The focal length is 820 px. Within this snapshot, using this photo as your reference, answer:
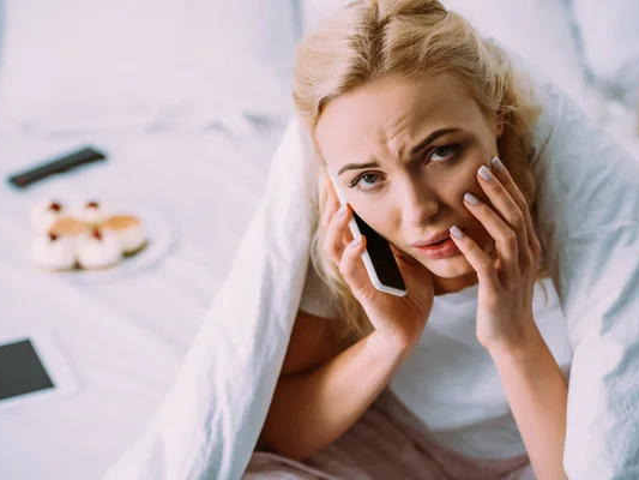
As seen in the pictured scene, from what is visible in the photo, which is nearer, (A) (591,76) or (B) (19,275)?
(B) (19,275)

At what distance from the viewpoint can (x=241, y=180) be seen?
1.81 meters

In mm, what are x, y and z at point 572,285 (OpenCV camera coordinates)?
(275, 49, 888)

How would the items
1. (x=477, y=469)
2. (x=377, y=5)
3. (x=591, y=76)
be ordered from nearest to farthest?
(x=377, y=5) → (x=477, y=469) → (x=591, y=76)

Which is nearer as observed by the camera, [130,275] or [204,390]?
[204,390]

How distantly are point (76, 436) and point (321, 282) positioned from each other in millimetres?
409

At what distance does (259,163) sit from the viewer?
73.8 inches

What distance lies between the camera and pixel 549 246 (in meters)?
0.92

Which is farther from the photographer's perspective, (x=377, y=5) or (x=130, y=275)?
(x=130, y=275)

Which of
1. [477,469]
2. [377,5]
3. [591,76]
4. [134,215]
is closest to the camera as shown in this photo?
[377,5]

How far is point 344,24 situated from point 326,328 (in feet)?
1.30

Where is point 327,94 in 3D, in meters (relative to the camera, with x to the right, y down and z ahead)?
(0.01, -0.15, 0.86)

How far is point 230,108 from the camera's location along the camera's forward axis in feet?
6.72

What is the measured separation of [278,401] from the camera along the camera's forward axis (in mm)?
1035

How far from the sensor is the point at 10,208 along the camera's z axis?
1.72 metres

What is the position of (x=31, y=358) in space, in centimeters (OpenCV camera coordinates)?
(-45, 18, 127)

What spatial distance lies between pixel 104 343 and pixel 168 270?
240 mm

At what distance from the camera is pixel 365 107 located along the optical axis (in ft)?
2.74

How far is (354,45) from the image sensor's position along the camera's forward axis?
845 mm

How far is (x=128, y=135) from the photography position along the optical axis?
2047 millimetres

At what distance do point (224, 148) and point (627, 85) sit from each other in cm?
97

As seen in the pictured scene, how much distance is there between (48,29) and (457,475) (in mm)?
1578

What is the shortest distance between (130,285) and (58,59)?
2.86 ft
